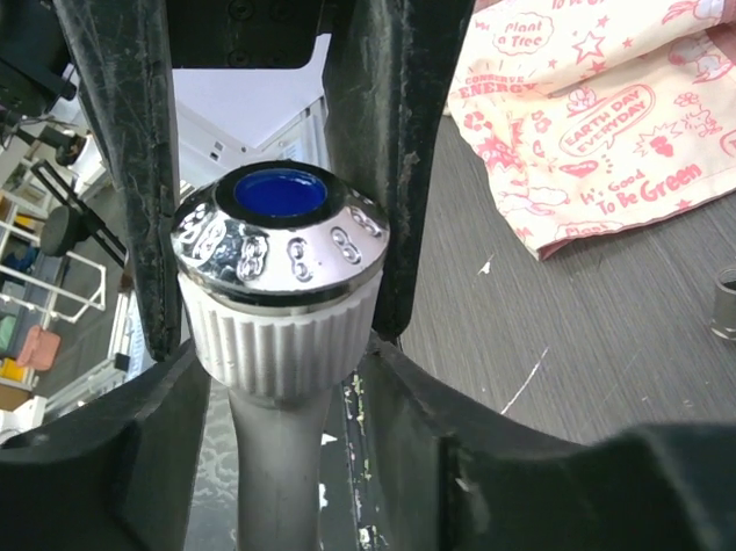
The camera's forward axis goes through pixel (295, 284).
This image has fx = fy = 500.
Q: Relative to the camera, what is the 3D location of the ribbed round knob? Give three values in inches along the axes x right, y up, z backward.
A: [-0.1, 0.4, -3.8]
